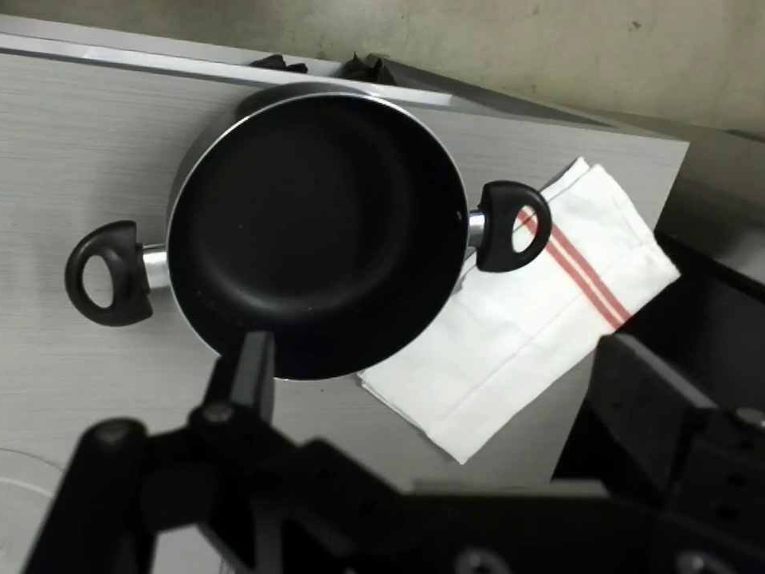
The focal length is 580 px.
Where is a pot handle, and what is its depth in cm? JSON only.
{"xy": [109, 244], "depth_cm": 41.5}
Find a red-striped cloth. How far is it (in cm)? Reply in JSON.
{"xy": [523, 320], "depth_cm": 63.8}
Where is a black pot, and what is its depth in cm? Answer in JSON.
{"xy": [325, 228], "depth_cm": 54.3}
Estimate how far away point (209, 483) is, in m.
0.113
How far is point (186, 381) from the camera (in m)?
0.583
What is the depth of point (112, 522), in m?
0.087
